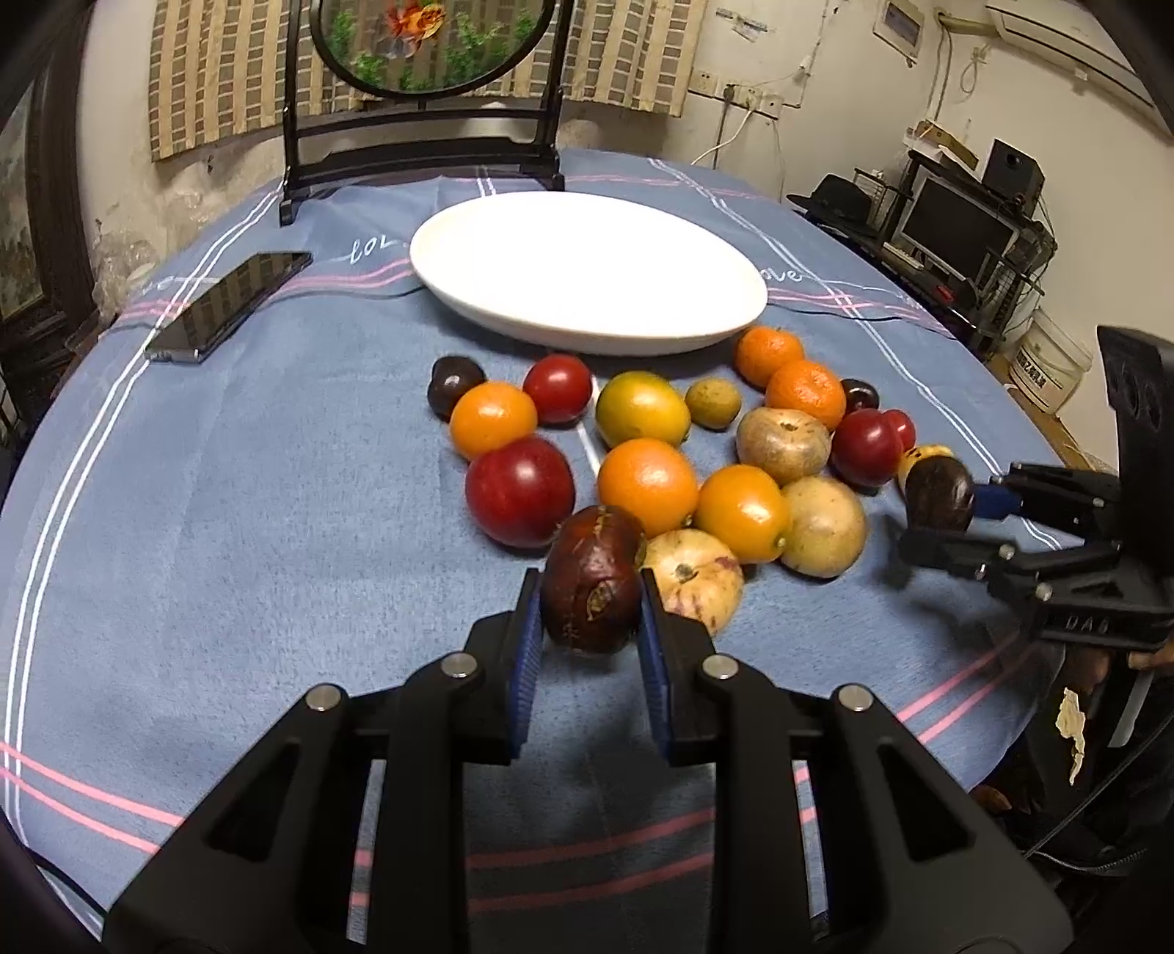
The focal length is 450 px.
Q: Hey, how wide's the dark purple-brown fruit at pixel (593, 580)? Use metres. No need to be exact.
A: ~0.02 m.
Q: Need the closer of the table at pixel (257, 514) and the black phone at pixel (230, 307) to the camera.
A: The table.
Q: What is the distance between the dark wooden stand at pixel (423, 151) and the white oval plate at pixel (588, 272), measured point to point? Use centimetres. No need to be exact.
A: ~35 cm.
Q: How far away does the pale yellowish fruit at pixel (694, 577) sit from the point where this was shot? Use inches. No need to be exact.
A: ~5 in.
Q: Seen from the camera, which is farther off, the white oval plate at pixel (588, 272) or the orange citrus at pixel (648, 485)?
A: The white oval plate.
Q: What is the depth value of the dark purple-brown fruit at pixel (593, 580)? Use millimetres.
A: ~99 mm.
